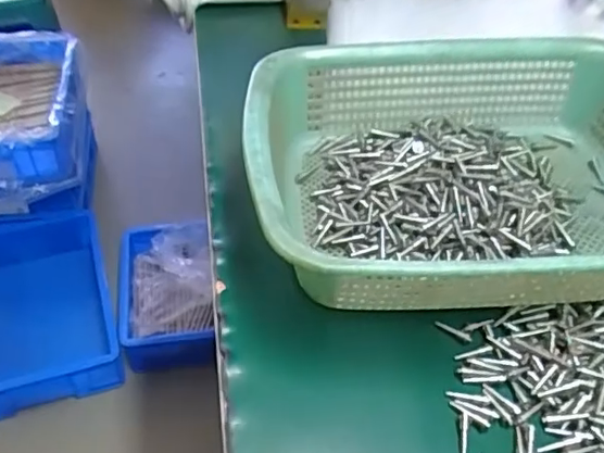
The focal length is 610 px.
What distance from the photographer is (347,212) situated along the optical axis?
42.5 cm

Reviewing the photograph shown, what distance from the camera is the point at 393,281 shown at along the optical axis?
1.154ft

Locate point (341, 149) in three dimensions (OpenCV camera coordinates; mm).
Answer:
(30, -60, 478)

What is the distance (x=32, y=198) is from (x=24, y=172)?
5.4cm

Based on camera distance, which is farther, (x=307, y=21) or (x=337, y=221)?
(x=307, y=21)

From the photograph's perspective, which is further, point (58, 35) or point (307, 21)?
point (58, 35)

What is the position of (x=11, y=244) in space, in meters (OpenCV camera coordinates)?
(-0.602, 0.039, 1.235)

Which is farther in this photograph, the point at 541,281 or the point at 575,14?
the point at 575,14

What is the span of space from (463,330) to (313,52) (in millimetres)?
227

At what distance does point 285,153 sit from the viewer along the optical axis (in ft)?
1.534

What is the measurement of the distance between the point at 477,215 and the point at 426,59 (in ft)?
0.428

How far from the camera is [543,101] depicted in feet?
1.617

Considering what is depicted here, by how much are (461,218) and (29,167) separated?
0.939m

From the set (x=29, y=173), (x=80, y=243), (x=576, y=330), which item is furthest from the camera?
(x=80, y=243)

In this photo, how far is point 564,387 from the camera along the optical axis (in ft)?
1.156

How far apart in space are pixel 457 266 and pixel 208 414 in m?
0.930

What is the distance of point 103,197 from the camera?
1.761 meters

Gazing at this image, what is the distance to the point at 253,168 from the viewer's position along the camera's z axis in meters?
0.359

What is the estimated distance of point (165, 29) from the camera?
174.1 centimetres

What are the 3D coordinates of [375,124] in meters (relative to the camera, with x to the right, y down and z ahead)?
(0.058, -0.081, 0.489)

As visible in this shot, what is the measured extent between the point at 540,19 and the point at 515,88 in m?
0.220

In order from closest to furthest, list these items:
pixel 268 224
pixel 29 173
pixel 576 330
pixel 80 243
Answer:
pixel 268 224 → pixel 576 330 → pixel 29 173 → pixel 80 243

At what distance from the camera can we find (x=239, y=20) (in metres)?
0.647
